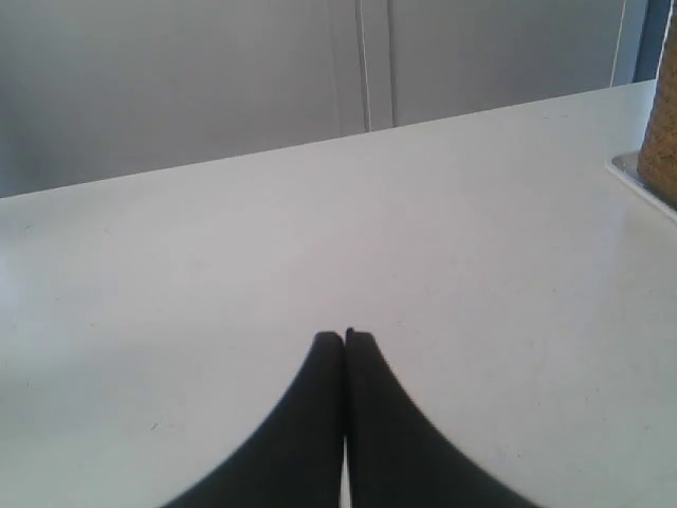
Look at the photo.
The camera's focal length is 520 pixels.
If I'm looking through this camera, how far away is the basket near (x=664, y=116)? 18 in.
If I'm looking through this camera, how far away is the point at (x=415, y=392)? 12 in.
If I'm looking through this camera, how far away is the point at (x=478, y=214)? 20 in.
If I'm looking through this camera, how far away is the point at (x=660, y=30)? 46 in.
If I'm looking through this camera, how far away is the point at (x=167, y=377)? 14 in.
